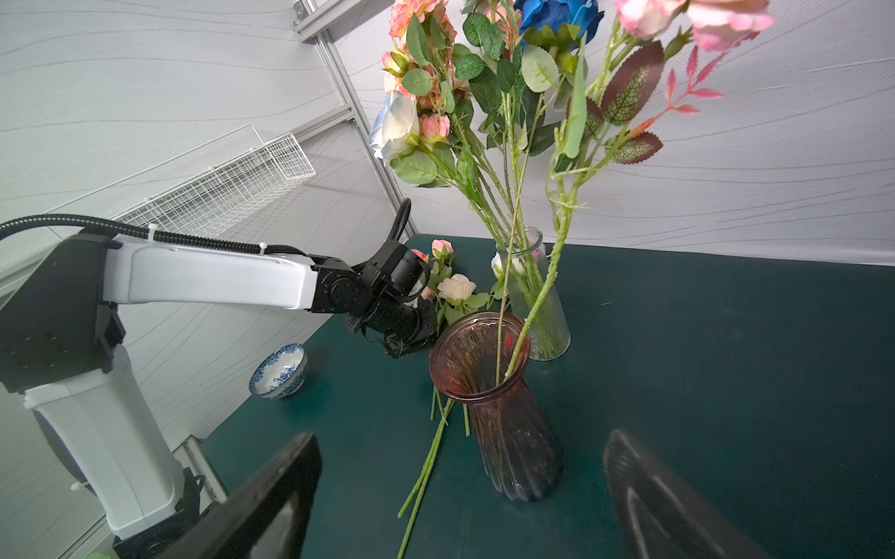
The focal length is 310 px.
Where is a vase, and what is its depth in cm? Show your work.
Location: (520, 449)
Opposite edges: (460, 319), (548, 489)
Apparent size = sqrt((548 - 460)^2 + (489 - 319)^2) = 191 px
Actual size: about 22.4 cm
Depth = focal length * actual size / apparent size = 310 * 22.4 / 191 = 36.4 cm
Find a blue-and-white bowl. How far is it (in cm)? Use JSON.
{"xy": [278, 379], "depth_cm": 66.9}
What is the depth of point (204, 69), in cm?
67.2
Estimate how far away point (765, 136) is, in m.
0.457
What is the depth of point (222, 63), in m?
0.694
